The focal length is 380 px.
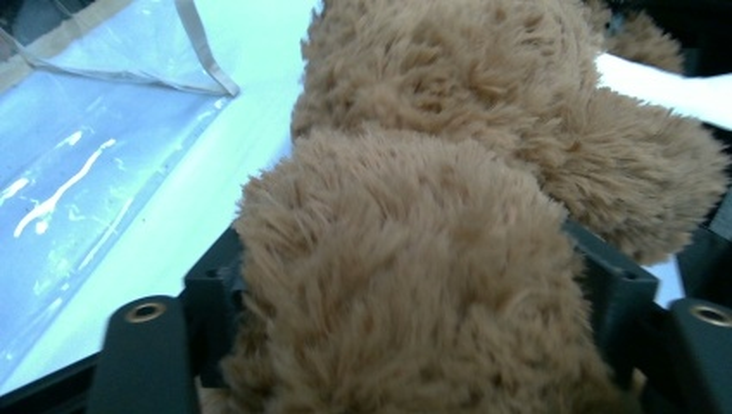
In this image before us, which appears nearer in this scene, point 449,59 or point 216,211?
point 449,59

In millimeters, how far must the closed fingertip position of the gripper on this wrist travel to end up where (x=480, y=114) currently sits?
54

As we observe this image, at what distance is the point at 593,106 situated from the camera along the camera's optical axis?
0.446ft

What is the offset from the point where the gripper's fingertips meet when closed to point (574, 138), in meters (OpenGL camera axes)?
(0.061, 0.031, -0.013)

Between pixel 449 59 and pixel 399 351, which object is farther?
pixel 449 59

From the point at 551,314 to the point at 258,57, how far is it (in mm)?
333

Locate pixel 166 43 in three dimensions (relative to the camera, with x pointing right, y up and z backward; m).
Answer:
(-0.173, 0.142, -0.322)

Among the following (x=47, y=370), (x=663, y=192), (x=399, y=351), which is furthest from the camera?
(x=47, y=370)

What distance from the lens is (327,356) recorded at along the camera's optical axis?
0.228ft

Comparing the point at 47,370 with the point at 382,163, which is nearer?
the point at 382,163

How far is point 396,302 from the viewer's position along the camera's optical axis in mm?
73

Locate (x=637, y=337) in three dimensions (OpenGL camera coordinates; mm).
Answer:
(53, -25, -72)

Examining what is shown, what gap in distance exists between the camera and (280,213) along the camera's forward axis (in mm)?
84

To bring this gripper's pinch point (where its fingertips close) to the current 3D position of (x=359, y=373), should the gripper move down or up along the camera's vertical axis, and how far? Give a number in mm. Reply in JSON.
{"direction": "down", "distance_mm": 23}

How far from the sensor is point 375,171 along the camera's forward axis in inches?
3.45

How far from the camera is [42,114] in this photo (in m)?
0.297

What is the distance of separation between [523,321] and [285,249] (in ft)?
0.163

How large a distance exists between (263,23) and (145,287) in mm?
281

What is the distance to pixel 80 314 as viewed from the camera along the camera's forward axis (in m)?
0.197

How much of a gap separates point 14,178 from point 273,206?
0.922 feet

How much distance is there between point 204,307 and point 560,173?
4.28 inches

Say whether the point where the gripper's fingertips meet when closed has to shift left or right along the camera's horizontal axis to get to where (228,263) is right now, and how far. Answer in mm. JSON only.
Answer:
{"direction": "left", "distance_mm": 38}

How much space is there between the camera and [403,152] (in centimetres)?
9.1

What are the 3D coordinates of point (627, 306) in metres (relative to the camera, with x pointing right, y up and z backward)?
(0.050, -0.019, -0.071)

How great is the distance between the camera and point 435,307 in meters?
0.072

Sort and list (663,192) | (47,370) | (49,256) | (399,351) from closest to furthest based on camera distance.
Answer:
(399,351)
(663,192)
(47,370)
(49,256)

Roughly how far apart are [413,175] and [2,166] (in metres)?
0.323
